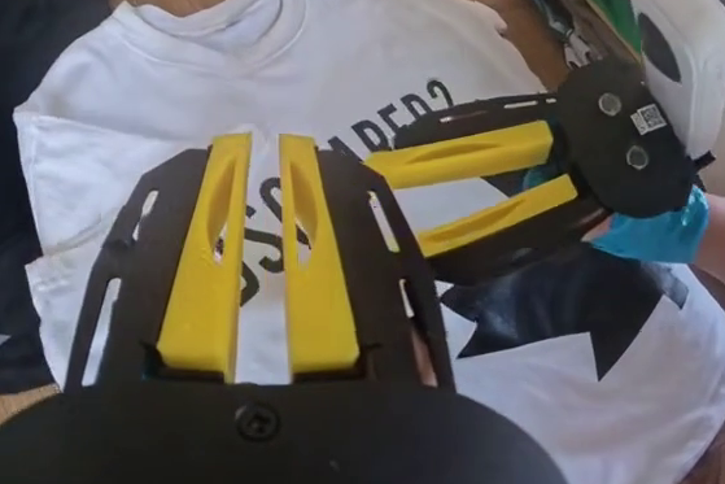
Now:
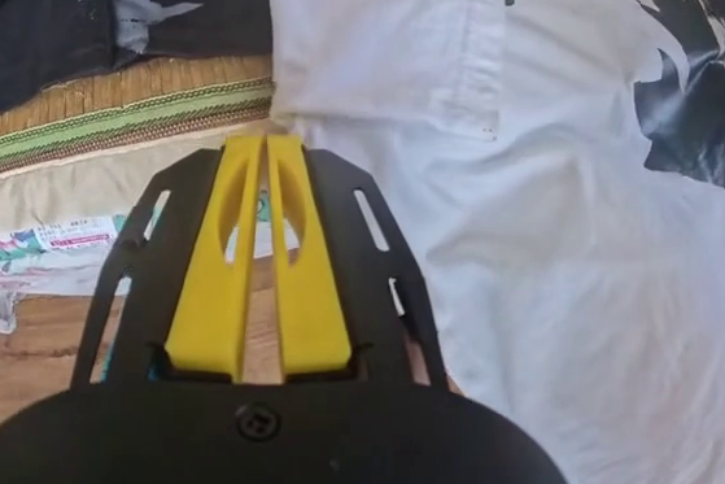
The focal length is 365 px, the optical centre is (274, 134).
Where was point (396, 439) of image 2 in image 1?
on the gripper
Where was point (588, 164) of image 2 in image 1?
hidden
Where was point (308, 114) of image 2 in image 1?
hidden
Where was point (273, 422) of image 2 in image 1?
on the gripper
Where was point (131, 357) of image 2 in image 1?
on the gripper
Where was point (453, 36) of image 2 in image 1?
hidden
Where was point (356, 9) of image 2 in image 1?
hidden
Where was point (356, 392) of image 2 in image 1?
on the gripper
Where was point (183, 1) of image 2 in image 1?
out of view
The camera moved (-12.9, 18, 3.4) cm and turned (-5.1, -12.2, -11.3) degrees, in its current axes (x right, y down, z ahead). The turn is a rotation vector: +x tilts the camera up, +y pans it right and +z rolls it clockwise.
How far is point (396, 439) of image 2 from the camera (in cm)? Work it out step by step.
Match in image 1: it moves with the camera, so can't triangulate
Estimated depth ≈ 4.2 cm
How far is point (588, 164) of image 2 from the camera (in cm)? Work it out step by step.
Match in image 1: hidden, so can't triangulate
Estimated depth ≈ 18.3 cm
